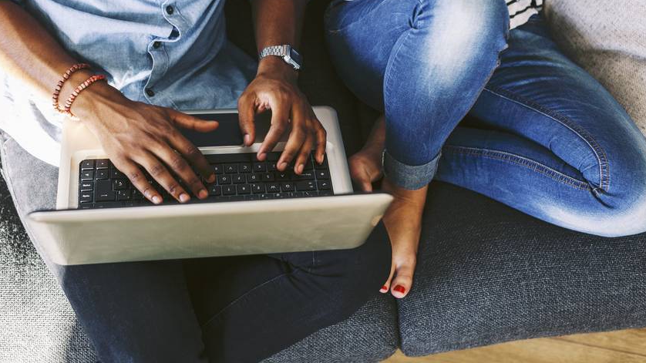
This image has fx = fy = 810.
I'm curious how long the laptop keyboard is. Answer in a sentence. Tip to tip, the laptop keyboard measures about 32.4 centimetres.
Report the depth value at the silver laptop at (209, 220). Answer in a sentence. The depth of the silver laptop at (209, 220) is 89.9 centimetres.
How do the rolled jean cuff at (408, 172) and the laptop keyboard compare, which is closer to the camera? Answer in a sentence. Out of the rolled jean cuff at (408, 172) and the laptop keyboard, closest to the camera is the laptop keyboard.
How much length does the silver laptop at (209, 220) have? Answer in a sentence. The actual length of the silver laptop at (209, 220) is close to 43.5 centimetres.
